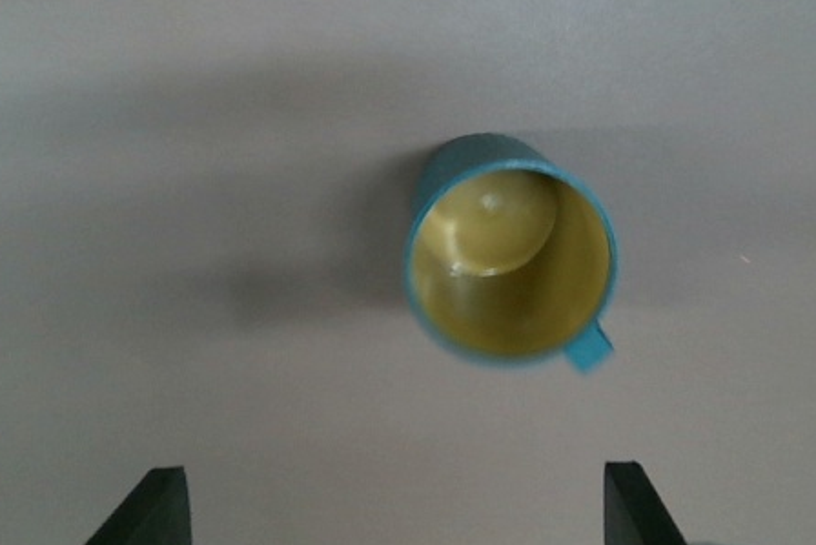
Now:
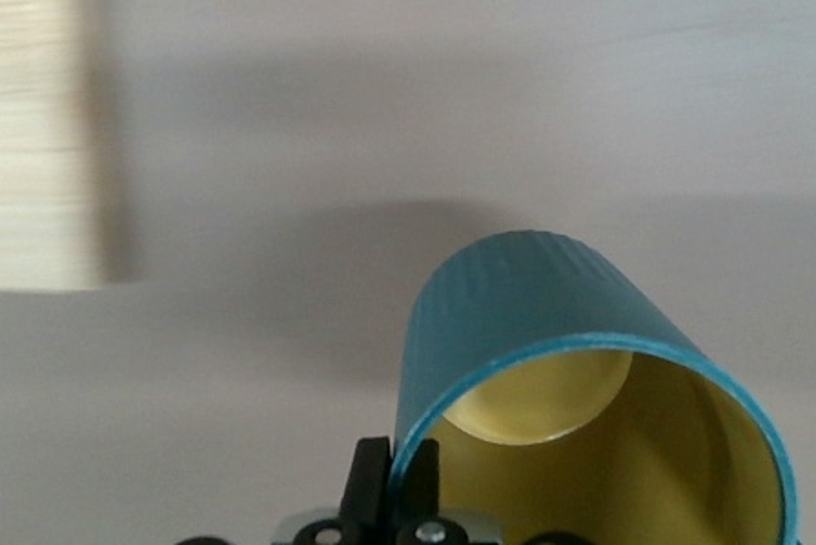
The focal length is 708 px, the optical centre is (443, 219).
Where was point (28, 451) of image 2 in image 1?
out of view
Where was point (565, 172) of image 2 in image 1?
[47, 97]
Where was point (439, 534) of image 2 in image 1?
on the gripper
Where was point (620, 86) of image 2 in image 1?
[74, 18]
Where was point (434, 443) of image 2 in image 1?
on the gripper
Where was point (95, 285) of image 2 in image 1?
out of view
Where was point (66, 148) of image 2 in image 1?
out of view
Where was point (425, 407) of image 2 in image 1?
moved
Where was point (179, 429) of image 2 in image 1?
out of view
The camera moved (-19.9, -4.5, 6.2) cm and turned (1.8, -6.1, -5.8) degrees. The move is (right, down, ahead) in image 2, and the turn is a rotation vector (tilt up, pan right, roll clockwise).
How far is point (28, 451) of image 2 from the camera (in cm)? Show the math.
Match in image 1: out of view, so can't triangulate
Depth ≈ 35.2 cm
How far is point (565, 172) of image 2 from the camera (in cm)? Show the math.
Match in image 1: (47, 97)
Lens distortion: small
Without the rotation = (47, 97) rotated by (-1.8, 6.1, 5.8) degrees = (155, 92)
Parallax in x = 155 − 565 = -410 px
Pixels from centre = 155 − 443 = -288 px
Depth = (focal length × move right − pixels from centre × move ahead) ÷ parallax = (708 × (-19.9) − (-288) × 6.2) ÷ (-410) = (-14089.2 − (-1785.6)) ÷ (-410) = -12303.6 ÷ (-410) = 30.0 cm
